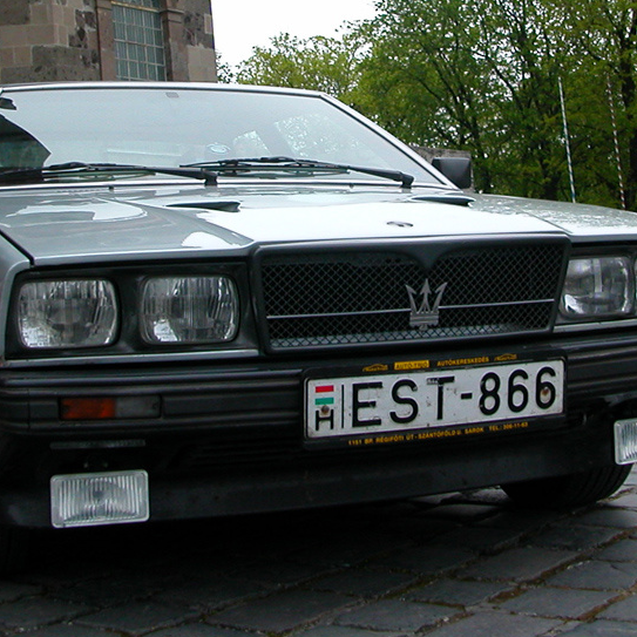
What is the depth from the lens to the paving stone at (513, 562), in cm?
318.8
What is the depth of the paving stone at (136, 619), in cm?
286.1
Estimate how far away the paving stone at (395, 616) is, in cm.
276.8
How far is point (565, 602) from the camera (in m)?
2.816
